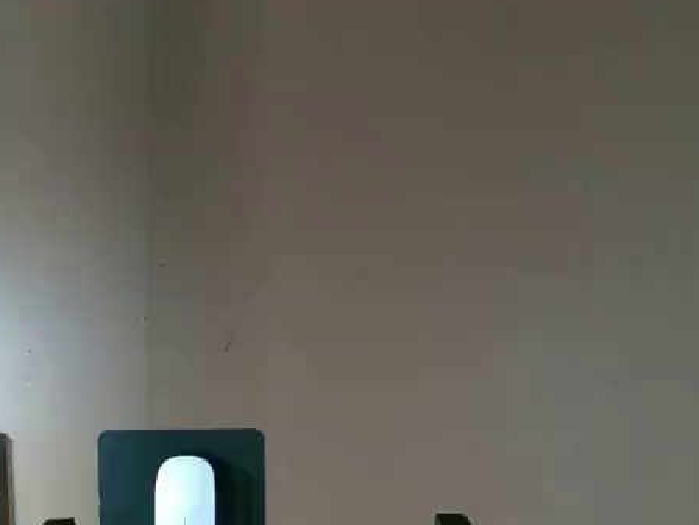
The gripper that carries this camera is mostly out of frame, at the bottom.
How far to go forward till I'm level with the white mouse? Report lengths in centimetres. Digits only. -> 39.4
